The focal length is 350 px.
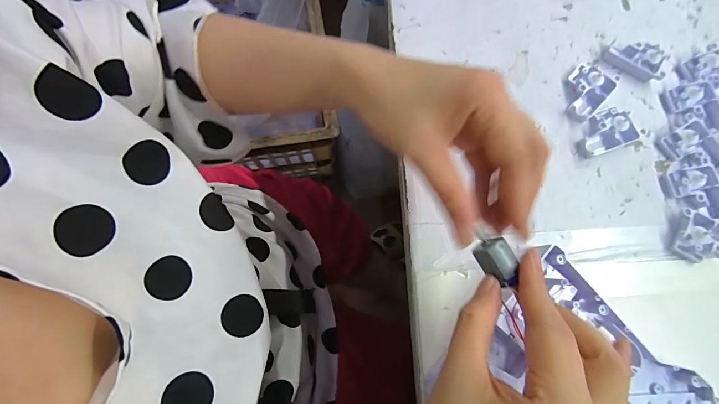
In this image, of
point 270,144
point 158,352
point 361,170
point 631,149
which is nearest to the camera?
point 158,352

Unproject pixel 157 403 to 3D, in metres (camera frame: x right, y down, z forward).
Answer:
(-0.129, 0.129, 0.226)

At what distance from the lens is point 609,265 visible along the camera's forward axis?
276mm

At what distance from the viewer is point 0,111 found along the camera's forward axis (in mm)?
173

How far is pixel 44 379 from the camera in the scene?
177 mm

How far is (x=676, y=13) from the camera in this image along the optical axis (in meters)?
0.337

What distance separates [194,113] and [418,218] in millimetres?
221

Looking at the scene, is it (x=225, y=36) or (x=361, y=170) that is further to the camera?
(x=361, y=170)

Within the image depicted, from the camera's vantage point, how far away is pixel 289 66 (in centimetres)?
24.3

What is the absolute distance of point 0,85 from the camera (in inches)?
6.67

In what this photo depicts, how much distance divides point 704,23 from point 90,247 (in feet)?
1.776

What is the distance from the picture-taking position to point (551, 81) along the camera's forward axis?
315 mm

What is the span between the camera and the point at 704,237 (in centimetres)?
27.3

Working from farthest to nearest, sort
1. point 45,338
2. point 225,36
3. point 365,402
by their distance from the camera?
point 365,402 > point 225,36 > point 45,338

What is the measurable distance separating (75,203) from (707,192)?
1.484 feet

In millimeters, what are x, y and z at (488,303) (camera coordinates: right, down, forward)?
(68, 53, 185)

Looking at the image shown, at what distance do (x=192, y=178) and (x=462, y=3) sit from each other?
0.287 metres

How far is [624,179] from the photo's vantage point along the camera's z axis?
0.295 meters

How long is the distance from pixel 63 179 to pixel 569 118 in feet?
1.219

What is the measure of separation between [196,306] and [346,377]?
25.5cm

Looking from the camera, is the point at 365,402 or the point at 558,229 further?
the point at 365,402

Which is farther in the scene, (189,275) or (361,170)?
(361,170)

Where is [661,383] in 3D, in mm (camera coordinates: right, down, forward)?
(211, 127, 247)
